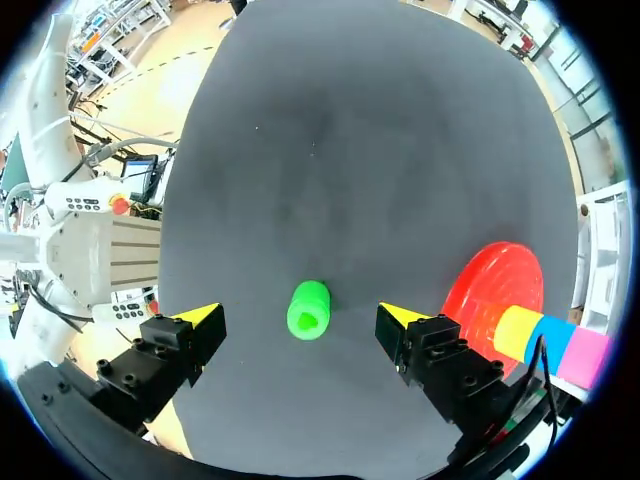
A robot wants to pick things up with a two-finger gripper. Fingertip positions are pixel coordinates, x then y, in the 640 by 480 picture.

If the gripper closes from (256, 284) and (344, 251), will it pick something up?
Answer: No

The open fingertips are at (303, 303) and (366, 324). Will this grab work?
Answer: No

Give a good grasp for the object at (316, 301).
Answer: [[278, 295], [344, 311]]

